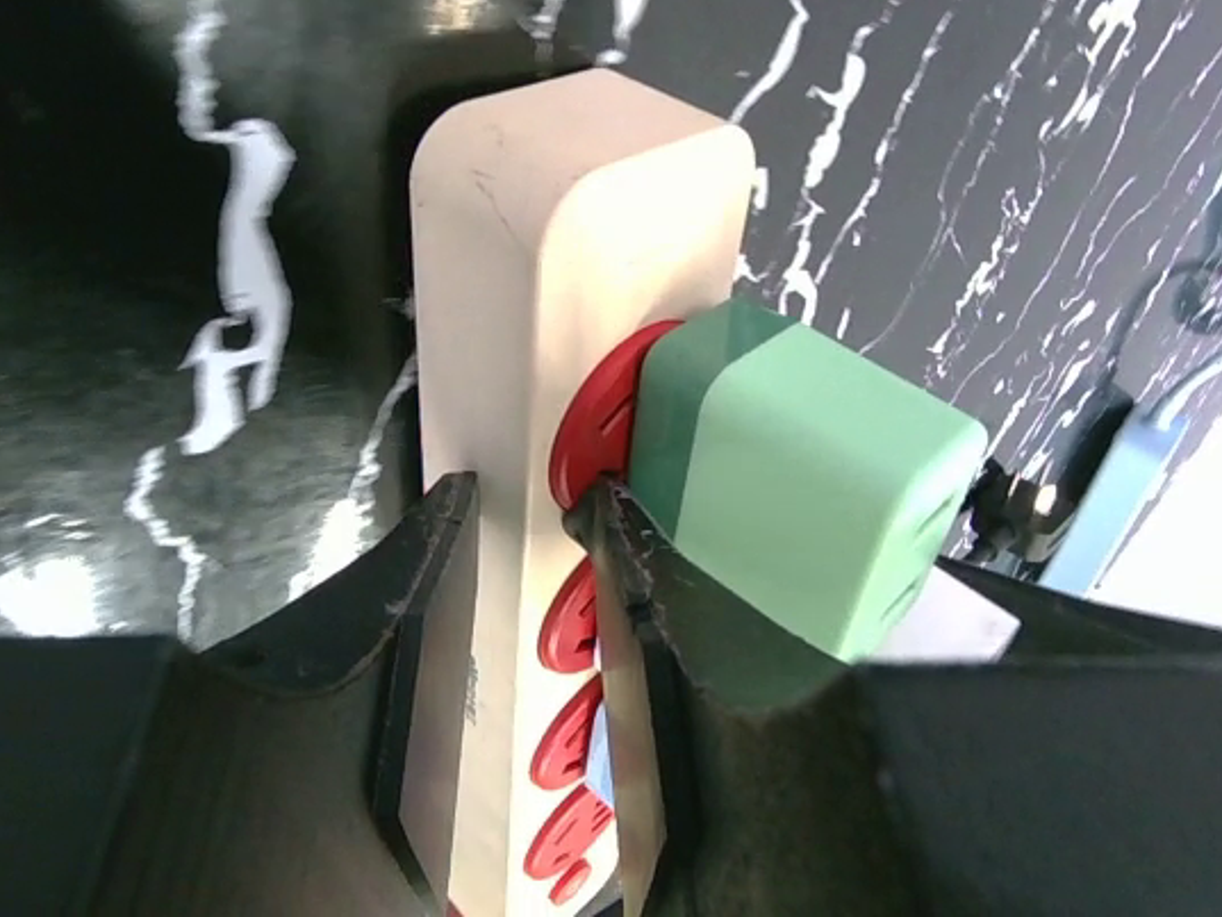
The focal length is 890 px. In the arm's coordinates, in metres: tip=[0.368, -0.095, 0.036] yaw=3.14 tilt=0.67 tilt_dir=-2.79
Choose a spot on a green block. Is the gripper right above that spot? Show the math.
Green block: at (806, 474)
Going straight down, the gripper lands at: (533, 494)
Offset right in the image ≈ 0.018 m
Offset up in the image ≈ 0.024 m
Image right, in the arm's axes = (cos(yaw), sin(yaw)) = (cos(3.14), sin(3.14)) = (-1.000, 0.002)
Image up, in the arm's axes = (-sin(yaw), cos(yaw)) = (-0.002, -1.000)
Move = offset right · image right + offset up · image up = 0.018 · (-1.000, 0.002) + 0.024 · (-0.002, -1.000) = (-0.018, -0.024) m
Goal = tip + move = (0.368, -0.095) + (-0.018, -0.024) = (0.350, -0.119) m
Length of the move = √((-0.018)² + (-0.024)²) = 0.030 m
Lined up (within 0.02 m)? 0.030 ≥ 0.02, so no
